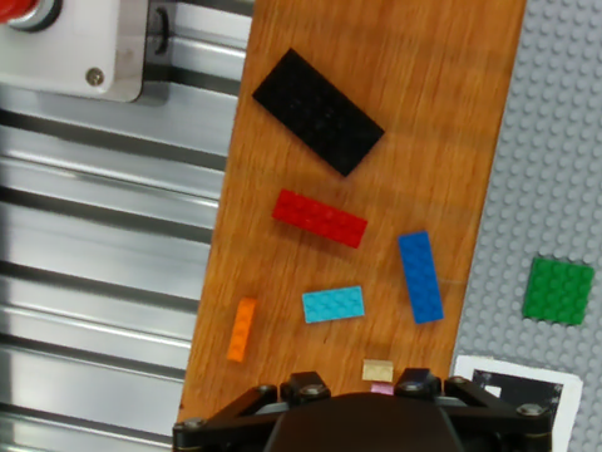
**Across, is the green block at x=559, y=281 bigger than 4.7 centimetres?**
no

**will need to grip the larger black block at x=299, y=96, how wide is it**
roughly 3.1 centimetres

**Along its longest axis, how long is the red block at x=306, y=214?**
Somewhere around 4.7 centimetres.

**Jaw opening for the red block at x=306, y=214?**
The red block at x=306, y=214: about 1.6 centimetres.

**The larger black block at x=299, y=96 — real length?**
About 6.3 centimetres, I think.

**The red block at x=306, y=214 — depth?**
Approximately 29.2 centimetres.

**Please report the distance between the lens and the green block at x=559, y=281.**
Depth: 30.4 centimetres.

